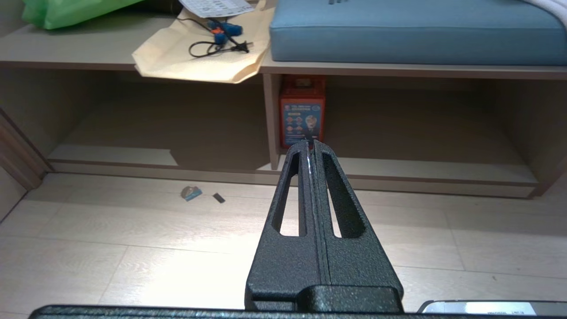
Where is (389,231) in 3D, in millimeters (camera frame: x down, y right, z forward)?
(201, 301, 832)

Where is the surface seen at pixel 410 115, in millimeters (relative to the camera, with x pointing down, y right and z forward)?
(-172, 466, 1071)

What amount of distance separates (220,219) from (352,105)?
65.3 centimetres

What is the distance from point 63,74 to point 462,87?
4.983ft

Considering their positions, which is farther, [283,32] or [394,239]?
[394,239]

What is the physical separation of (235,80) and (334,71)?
0.731ft

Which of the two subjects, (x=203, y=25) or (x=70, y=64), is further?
(x=203, y=25)

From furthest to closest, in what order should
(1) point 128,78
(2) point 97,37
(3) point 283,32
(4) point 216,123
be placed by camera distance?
(1) point 128,78, (4) point 216,123, (2) point 97,37, (3) point 283,32

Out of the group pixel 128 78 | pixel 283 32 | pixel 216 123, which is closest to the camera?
pixel 283 32

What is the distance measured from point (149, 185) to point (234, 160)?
0.304 meters

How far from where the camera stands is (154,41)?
0.704 m

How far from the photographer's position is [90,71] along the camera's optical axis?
3.748 feet

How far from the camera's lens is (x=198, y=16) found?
79.5cm

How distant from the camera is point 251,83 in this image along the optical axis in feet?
4.043

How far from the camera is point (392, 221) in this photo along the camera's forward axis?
85.2cm

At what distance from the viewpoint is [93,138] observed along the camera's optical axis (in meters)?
1.032

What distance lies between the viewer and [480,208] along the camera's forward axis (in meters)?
0.872

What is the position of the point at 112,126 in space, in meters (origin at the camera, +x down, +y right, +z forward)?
(-0.131, -0.649, 1.076)

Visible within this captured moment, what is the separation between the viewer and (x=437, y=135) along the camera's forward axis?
0.991 m

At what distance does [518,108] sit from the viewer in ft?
3.072

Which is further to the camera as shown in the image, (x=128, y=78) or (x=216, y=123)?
(x=128, y=78)

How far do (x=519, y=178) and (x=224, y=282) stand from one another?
0.900 meters

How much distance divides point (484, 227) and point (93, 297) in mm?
1075
